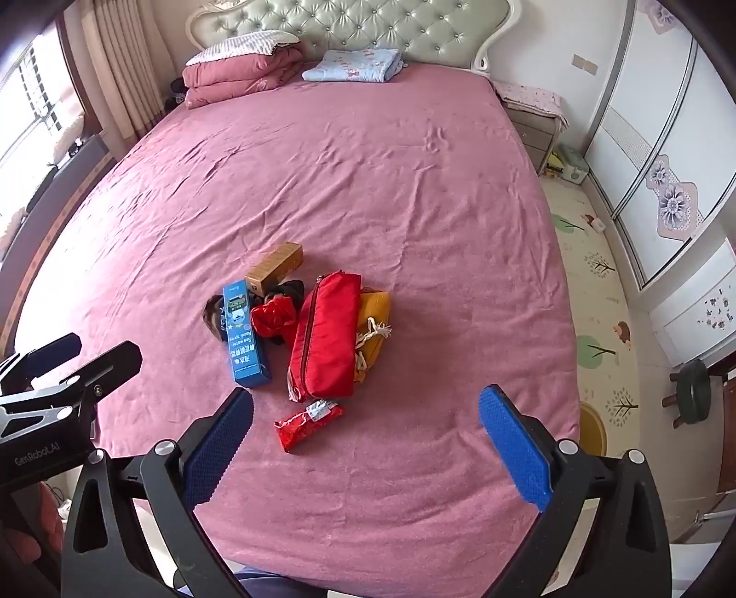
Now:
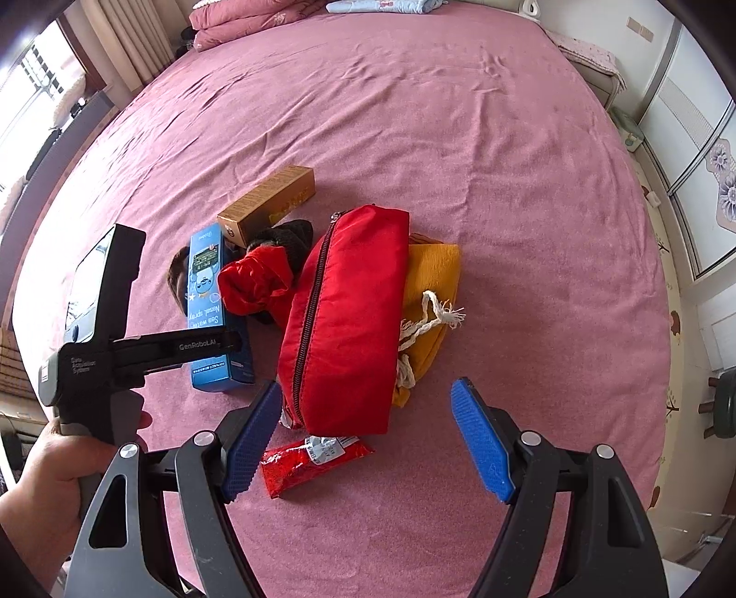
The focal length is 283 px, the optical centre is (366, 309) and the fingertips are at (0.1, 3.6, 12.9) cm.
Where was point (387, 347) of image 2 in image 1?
[349, 348]
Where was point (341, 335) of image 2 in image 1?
[324, 342]
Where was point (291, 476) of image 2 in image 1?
[298, 432]
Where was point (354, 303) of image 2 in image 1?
[331, 326]
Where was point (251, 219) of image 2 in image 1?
[267, 279]
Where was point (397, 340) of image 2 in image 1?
[354, 343]
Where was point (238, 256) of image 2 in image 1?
[260, 302]
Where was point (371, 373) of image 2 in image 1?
[341, 362]
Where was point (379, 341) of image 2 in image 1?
[345, 344]
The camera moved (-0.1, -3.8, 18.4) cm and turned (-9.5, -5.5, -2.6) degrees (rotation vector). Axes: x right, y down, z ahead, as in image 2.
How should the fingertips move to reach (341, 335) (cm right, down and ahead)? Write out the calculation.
Match in image 1: (324, 342)
Lens distortion: small
With the camera's turn undone = (324, 342) rotated by (9.5, 5.5, 2.6) degrees = (351, 294)
Disparity in y = 294 - 335 = -41 px
Pixels from centre = 294 - 309 = -15 px
Depth = (focal length * move down - pixels from centre * move ahead) / disparity = (283 * (-3.8) - (-15) * 18.4) / (-41) = (-1075.4 - (-276)) / (-41) = -799.4 / (-41) = 19.5 cm
Right of the camera = (x - centre x) * depth / focal length = (341 - 366) * 19.5 / 283 = -1.7 cm
Down from the camera = (y - centre y) * depth / focal length = (335 - 309) * 19.5 / 283 = 1.8 cm
Offset = (right, down, depth) - fingertips = (-1.7, 1.8, 19.5) - (0.1, 3.6, 12.9) = (-1.8, -1.8, 6.6) cm
Between the fingers? no
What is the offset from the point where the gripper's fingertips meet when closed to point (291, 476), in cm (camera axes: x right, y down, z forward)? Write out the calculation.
Match in image 1: (298, 432)
Lens distortion: too large to triangulate
Depth by eye ≈ 20.5 cm
Right of the camera ≈ -6.3 cm
Down from the camera ≈ 14.3 cm
Offset = (right, down, depth) - fingertips = (-6.3, 14.3, 20.5) - (0.1, 3.6, 12.9) = (-6.4, 10.7, 7.6) cm
Between the fingers? no
